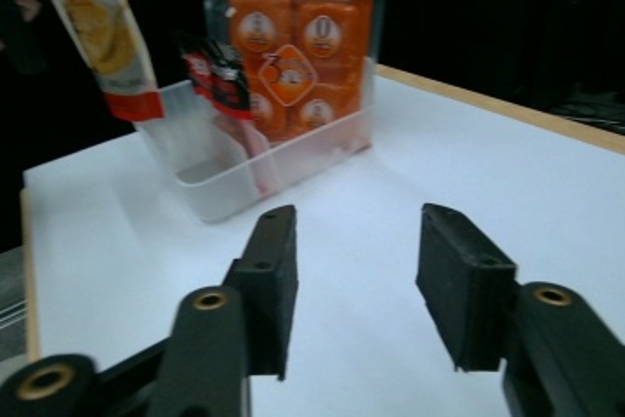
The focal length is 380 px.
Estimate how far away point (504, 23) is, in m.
1.445
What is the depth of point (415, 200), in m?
0.347
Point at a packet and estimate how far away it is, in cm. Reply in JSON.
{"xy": [99, 21], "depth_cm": 25.5}
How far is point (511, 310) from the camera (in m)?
0.072
